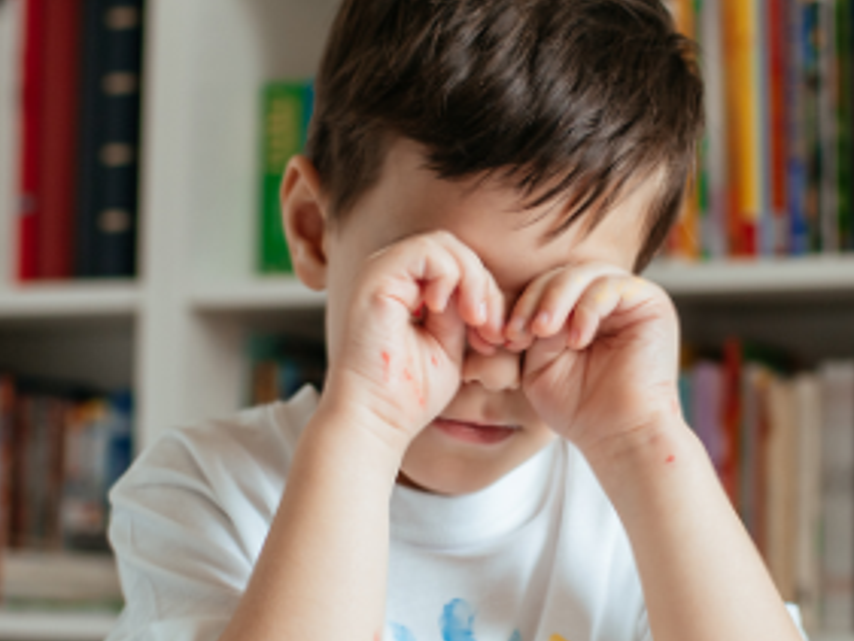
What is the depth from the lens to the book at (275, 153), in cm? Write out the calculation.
Edge pixels: (287, 79), (280, 274)
Actual size parallel to the image plane ≈ 22.6 cm
Size in pixels = √((287 − 280)² + (274 − 79)²) = 195 px
Focal length ≈ 1570 px
Depth = focal length × actual size ÷ size in pixels = 1570 × 22.6 ÷ 195 = 182.0 cm
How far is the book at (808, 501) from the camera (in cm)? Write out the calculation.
Edge pixels: (808, 371), (808, 630)
Actual size parallel to the image plane ≈ 26.1 cm
Size in pixels = 630 − 371 = 259 px
Depth = focal length × actual size ÷ size in pixels = 1570 × 26.1 ÷ 259 = 158.2 cm
